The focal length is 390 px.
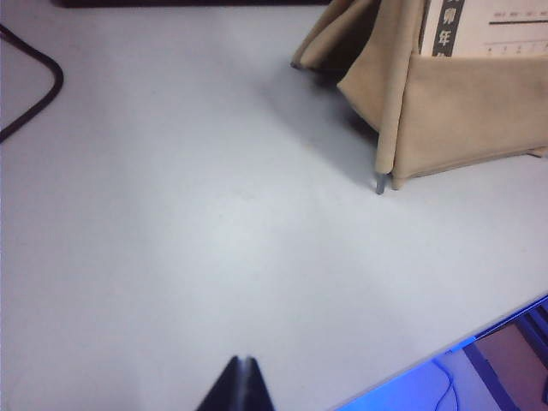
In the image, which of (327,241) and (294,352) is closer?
(294,352)

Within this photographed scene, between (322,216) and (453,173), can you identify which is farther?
(453,173)

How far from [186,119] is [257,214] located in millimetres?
84

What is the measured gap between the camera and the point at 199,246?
19.7cm

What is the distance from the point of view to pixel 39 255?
17.5 cm

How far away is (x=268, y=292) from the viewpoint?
190 millimetres

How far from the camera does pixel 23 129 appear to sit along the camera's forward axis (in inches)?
8.44

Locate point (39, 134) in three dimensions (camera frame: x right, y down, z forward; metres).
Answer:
(-0.133, -0.039, 0.215)

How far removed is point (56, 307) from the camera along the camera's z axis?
0.16 metres

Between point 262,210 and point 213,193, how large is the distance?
29 millimetres

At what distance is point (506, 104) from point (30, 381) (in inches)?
12.02

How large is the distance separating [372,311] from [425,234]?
70 millimetres

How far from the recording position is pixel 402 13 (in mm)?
200

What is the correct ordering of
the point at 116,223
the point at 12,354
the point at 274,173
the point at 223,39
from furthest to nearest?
the point at 223,39
the point at 274,173
the point at 116,223
the point at 12,354

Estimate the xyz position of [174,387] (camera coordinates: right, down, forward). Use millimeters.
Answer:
(-42, 72, 155)

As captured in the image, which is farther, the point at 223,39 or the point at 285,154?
the point at 223,39

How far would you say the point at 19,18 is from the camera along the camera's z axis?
0.882ft

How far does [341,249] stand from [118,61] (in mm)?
197

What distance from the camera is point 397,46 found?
0.677 ft

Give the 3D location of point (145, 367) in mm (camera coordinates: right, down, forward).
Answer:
(-54, 65, 157)

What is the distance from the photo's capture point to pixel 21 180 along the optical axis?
0.20 m

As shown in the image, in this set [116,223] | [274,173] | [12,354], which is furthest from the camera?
[274,173]

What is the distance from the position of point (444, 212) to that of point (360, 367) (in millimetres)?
126
